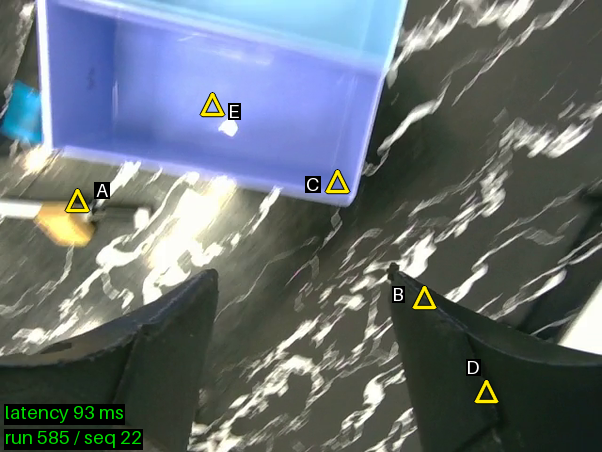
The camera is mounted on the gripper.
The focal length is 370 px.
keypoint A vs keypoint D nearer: Keypoint D
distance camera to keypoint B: 10.9 centimetres
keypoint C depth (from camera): 25.3 centimetres
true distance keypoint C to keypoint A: 19.3 centimetres
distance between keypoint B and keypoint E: 20.6 centimetres
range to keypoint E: 25.5 centimetres
